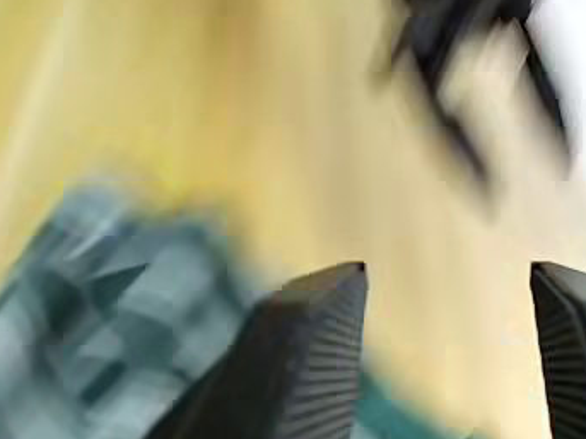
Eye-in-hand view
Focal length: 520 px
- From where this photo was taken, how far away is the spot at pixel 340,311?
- roughly 0.081 meters
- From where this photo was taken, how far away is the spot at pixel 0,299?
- roughly 0.216 meters
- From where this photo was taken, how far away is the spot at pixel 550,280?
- roughly 0.078 meters
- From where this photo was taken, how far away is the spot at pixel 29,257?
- roughly 0.225 meters
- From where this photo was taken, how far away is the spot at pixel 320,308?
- roughly 0.075 meters
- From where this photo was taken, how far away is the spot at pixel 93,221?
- roughly 0.242 meters
